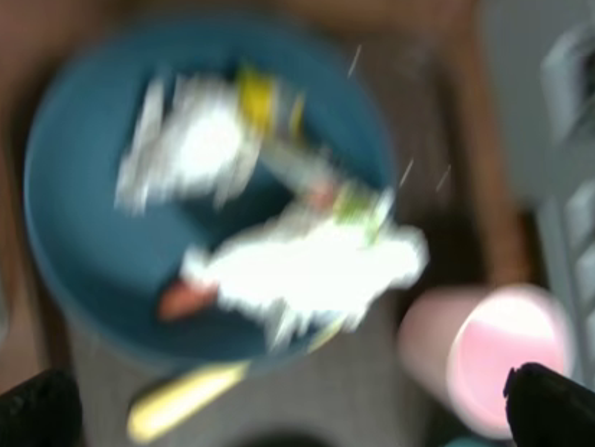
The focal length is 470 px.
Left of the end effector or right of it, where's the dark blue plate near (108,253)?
Left
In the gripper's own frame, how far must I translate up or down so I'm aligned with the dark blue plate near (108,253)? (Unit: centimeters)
7.2 cm down
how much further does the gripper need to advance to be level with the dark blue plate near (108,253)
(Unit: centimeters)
18.2 cm
